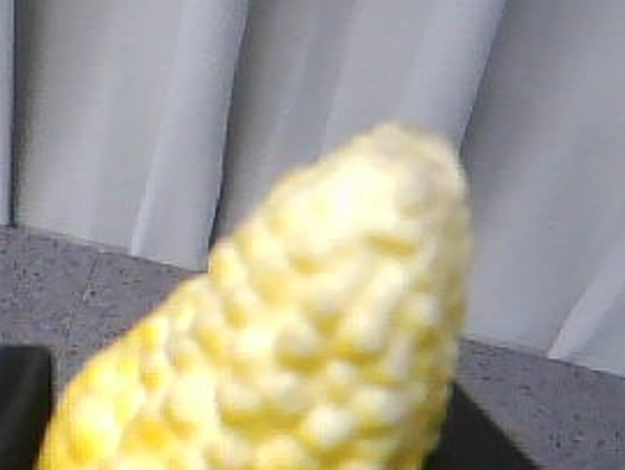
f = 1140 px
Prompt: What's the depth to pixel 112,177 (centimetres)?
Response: I'd say 66.4cm.

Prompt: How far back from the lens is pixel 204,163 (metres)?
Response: Around 0.652m.

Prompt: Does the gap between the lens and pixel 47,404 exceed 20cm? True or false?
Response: false

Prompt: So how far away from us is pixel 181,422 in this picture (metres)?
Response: Approximately 0.094m.

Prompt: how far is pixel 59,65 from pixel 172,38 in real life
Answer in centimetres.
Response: Close to 8.0cm.

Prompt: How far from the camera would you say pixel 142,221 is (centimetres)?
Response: 67.7cm, roughly.

